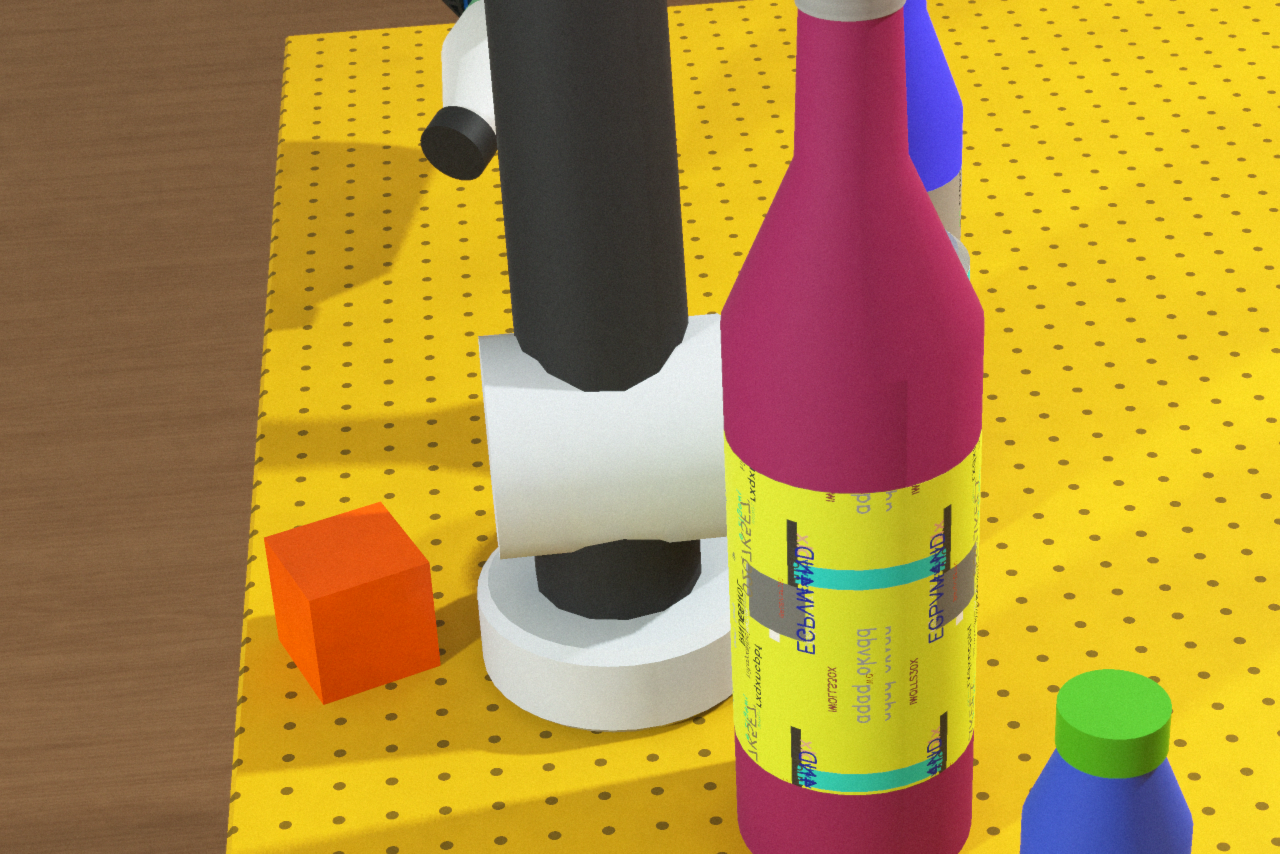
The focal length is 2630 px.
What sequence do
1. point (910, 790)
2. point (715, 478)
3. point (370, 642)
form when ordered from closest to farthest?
point (910, 790) < point (715, 478) < point (370, 642)

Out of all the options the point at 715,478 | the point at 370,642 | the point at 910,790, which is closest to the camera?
the point at 910,790

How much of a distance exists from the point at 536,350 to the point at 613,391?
0.029 m

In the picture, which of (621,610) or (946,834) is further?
(621,610)

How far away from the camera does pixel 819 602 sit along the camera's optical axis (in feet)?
2.514

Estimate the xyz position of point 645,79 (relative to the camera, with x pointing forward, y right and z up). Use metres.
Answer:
(0.830, 0.002, 0.110)

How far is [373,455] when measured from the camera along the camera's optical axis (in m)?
1.056

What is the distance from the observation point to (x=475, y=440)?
3.483ft

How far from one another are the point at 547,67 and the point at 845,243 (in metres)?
0.147

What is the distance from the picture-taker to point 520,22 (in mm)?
821

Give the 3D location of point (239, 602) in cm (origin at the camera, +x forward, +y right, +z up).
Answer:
(255.5, -38.9, -17.1)

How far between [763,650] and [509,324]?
0.381 m

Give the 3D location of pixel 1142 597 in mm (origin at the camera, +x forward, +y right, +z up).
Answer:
(949, 182, -62)

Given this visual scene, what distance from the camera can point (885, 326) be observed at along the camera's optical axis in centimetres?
72.3

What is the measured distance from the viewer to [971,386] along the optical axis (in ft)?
2.450

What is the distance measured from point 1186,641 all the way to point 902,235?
0.269m

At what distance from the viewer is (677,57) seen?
4.506 ft

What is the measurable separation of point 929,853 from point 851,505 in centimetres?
13.9

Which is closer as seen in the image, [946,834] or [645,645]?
[946,834]

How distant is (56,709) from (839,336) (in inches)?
71.79

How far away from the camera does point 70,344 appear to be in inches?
118.31

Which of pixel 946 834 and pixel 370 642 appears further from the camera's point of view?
pixel 370 642

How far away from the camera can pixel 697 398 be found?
854 millimetres
